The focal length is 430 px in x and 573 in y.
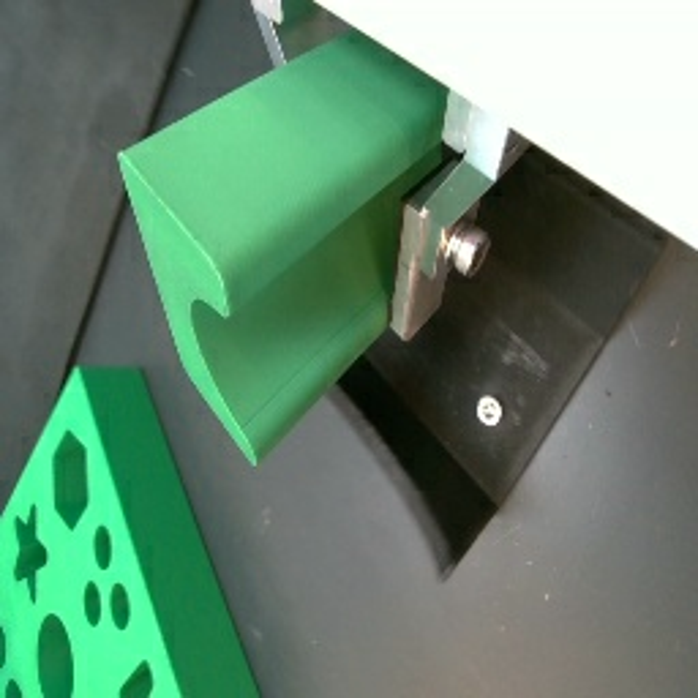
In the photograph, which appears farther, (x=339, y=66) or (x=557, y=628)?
(x=557, y=628)

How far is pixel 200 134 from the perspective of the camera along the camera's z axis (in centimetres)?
9.9

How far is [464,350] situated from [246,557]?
17.6cm

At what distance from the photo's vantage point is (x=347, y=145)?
0.100 metres

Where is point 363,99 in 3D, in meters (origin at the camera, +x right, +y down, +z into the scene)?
(0.006, -0.049, 0.110)

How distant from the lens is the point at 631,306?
0.175m

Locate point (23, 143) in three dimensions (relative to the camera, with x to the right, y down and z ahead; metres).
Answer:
(-0.245, -0.121, 0.327)

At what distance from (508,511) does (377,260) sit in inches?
4.67

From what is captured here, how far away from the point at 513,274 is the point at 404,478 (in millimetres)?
88

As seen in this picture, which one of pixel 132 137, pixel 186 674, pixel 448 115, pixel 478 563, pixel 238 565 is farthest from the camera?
pixel 132 137

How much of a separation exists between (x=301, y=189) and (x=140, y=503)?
24.7 centimetres

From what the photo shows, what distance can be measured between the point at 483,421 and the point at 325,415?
0.310ft

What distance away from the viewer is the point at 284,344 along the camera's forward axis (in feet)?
0.411

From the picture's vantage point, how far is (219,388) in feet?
0.378

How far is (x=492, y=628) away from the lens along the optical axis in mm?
200

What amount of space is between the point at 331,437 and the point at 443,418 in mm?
70

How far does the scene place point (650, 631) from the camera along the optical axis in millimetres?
169

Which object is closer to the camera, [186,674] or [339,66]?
[339,66]

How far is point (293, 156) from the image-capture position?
0.097 meters

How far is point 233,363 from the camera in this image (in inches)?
4.60

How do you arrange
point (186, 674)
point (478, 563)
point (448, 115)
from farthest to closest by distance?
point (186, 674) > point (478, 563) > point (448, 115)

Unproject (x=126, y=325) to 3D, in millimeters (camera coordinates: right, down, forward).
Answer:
(-179, -16, 356)
